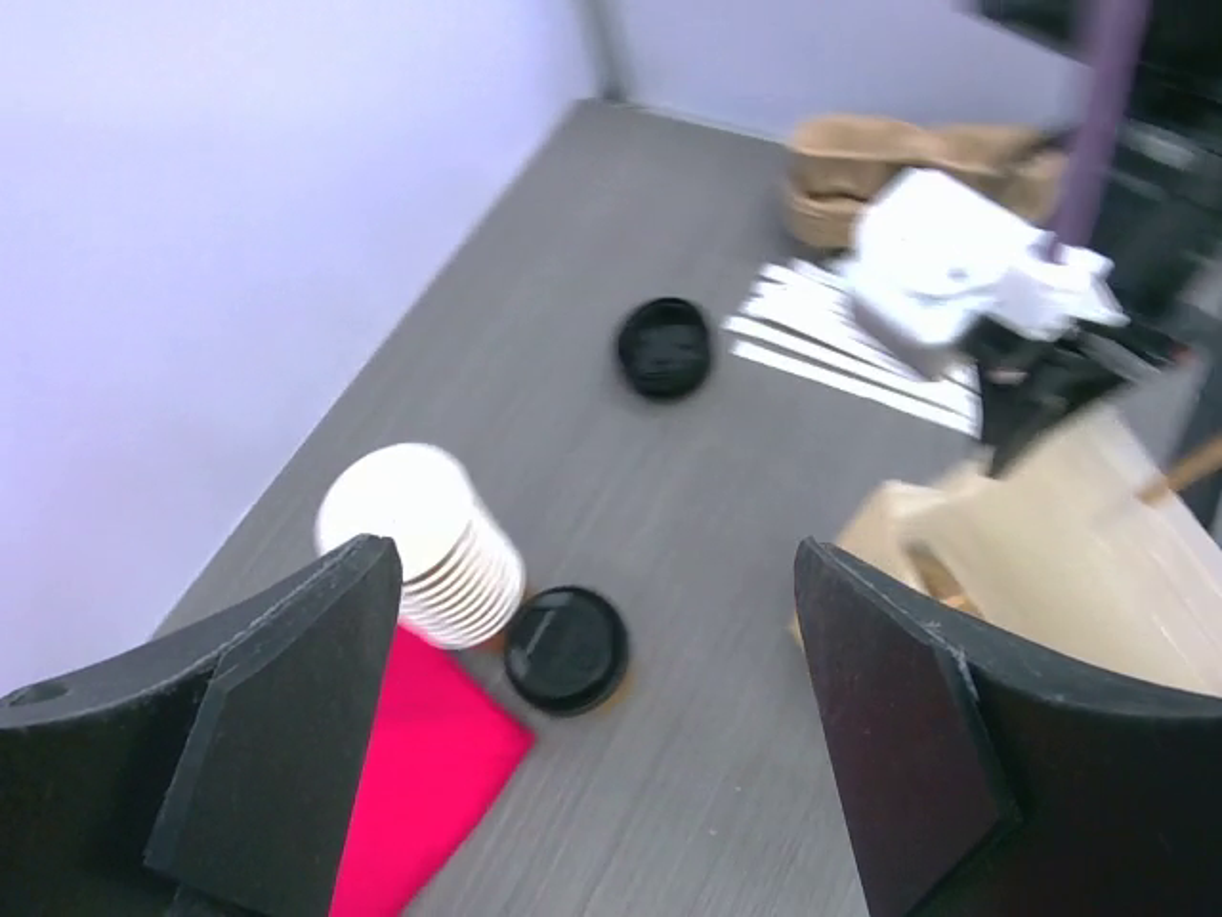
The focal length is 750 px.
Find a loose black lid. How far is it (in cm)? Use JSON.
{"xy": [663, 348], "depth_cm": 68.8}
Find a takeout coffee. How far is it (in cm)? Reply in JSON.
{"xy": [566, 650], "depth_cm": 50.1}
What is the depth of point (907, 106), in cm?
74.9
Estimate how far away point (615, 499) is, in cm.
66.0
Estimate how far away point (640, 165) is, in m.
0.85
